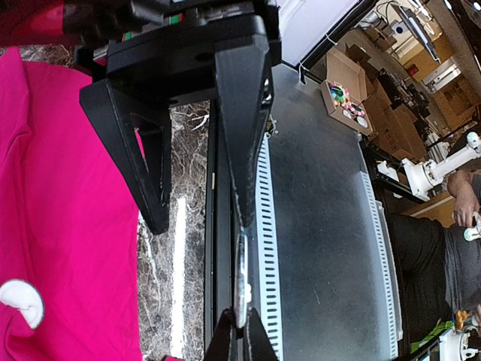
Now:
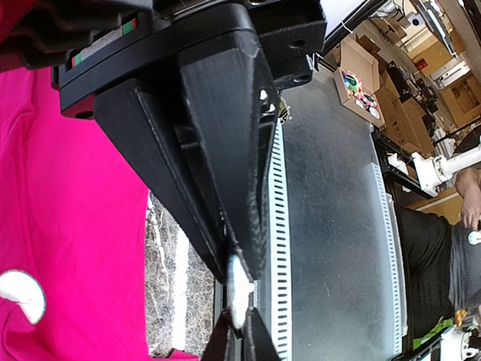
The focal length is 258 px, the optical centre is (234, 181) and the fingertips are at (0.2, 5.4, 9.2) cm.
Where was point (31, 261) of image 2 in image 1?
[30, 273]
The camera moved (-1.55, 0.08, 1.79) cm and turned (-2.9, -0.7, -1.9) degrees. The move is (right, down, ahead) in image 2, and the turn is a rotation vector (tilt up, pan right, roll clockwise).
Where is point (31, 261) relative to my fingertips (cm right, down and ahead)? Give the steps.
Same point in image 1: (30, 273)
Lens distortion: too large to triangulate
Depth ≈ 19.9 cm
Right of the camera ≈ -20.9 cm
Down from the camera ≈ 8.2 cm
Offset = (right, down, depth) − fingertips = (-20.9, 8.2, 19.9) − (0.2, 5.4, 9.2) = (-21.1, 2.8, 10.7) cm
If I closed now, would that point be between the fingertips? no
